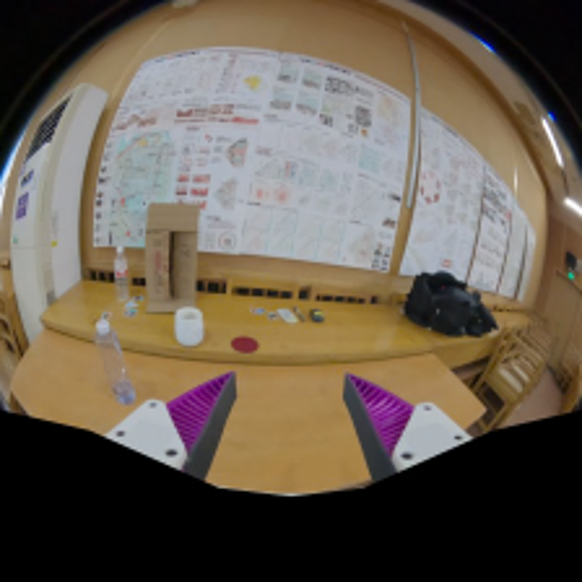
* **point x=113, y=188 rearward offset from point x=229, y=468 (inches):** 16
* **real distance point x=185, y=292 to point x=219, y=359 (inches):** 15
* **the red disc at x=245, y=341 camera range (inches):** 29
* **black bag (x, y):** x=448, y=305
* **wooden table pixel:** x=292, y=417
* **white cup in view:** Yes
